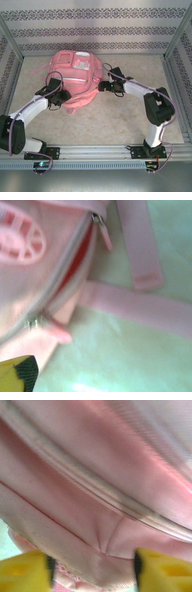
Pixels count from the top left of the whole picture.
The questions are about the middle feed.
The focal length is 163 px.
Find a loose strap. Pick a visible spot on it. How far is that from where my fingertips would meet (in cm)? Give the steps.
Where the fingertips would meet: at (117, 361), depth ≈ 9.4 cm
Loose strap: at (148, 310), depth ≈ 14.1 cm
Forward = object depth − fingertip depth = 14.1 − 9.4 = 4.7 cm
Right of the fingertips ≈ 2.7 cm
Down from the fingertips ≈ -2.7 cm
Straight-line distance = √(forward² + right² + down²) = √(4.7² + 2.7² + (-2.7)²) = 6.1 cm
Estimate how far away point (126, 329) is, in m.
0.147
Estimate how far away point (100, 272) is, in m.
0.157
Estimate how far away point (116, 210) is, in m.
0.154
